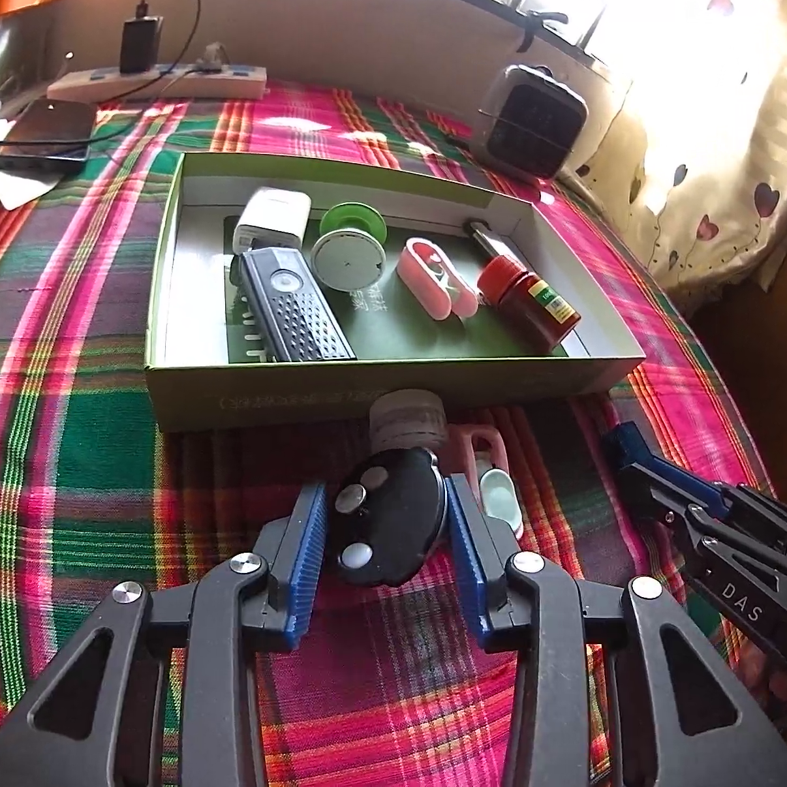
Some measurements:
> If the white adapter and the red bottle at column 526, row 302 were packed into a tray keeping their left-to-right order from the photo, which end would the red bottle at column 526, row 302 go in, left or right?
right
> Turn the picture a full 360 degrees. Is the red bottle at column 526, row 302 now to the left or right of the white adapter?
right
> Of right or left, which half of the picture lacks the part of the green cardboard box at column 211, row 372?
right
